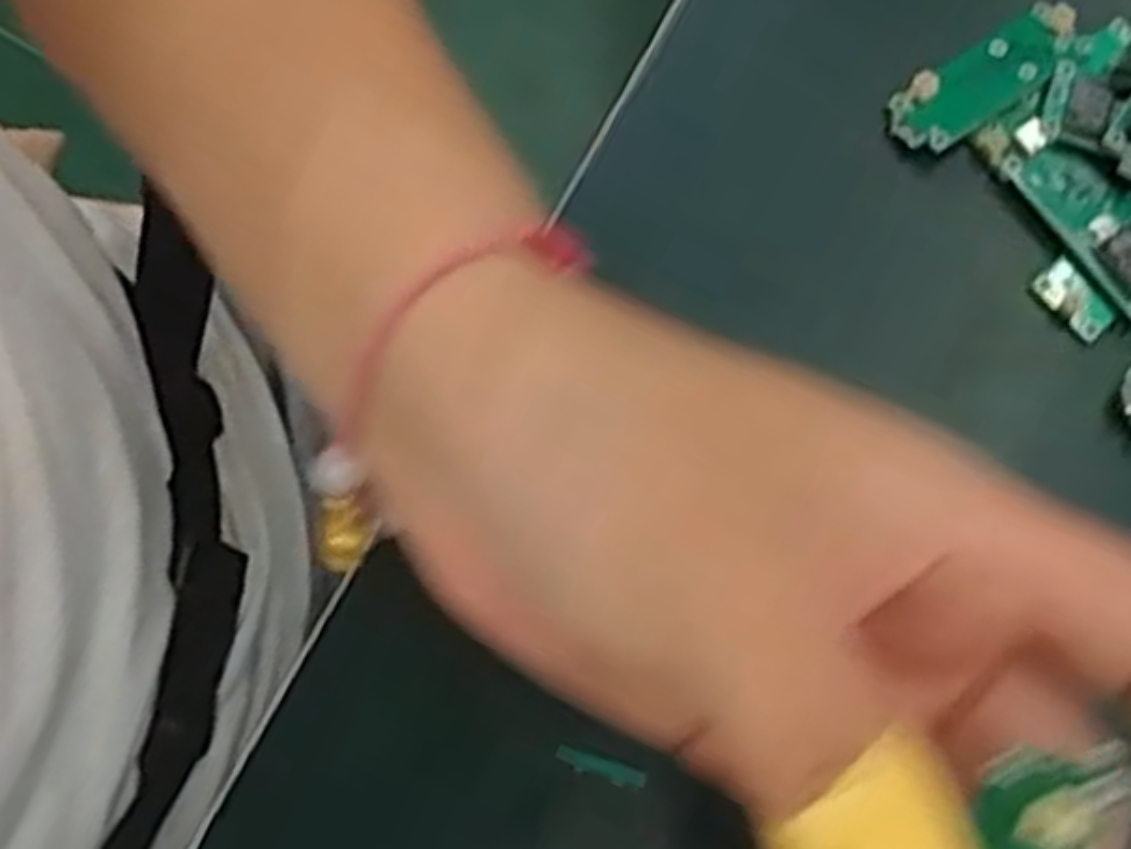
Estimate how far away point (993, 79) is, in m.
0.309
